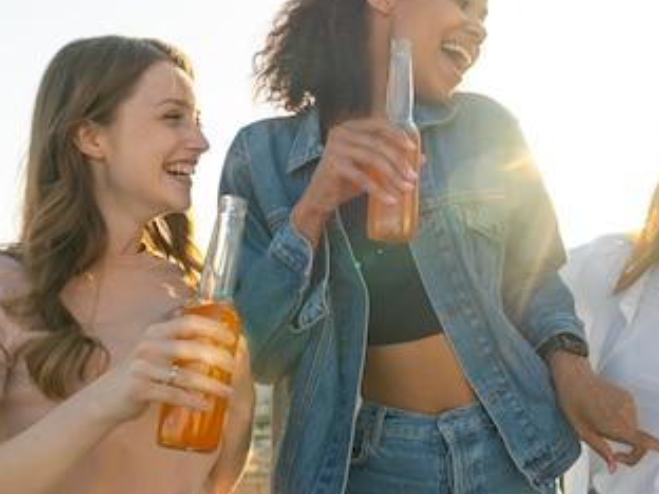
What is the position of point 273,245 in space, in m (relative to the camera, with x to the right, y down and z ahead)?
(-0.10, 0.00, 1.74)

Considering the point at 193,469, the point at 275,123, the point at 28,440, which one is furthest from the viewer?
the point at 275,123

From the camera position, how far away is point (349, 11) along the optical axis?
6.55ft

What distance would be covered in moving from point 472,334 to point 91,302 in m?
0.70

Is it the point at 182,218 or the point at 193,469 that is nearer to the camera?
the point at 193,469

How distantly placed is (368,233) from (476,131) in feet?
1.44

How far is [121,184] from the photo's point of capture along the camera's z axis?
1741 mm

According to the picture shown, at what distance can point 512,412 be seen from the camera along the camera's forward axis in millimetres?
1785

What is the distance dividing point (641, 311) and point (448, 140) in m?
0.57

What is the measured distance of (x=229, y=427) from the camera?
1744 mm

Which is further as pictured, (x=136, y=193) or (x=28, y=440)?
(x=136, y=193)

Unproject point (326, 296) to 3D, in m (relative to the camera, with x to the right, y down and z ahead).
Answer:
(0.00, 0.09, 1.79)

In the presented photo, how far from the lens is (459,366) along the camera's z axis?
71.7 inches

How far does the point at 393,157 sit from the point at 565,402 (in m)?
0.63

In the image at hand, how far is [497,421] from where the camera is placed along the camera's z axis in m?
1.77

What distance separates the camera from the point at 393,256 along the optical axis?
74.1 inches

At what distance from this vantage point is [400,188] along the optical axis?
1582mm

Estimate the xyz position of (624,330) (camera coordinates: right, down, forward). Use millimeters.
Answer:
(646, 183, 2040)

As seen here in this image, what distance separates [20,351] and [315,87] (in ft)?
2.72

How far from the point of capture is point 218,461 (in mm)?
1753

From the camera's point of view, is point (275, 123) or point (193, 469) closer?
point (193, 469)

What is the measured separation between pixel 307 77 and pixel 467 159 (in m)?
0.38

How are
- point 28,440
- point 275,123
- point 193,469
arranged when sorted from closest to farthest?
point 28,440 → point 193,469 → point 275,123
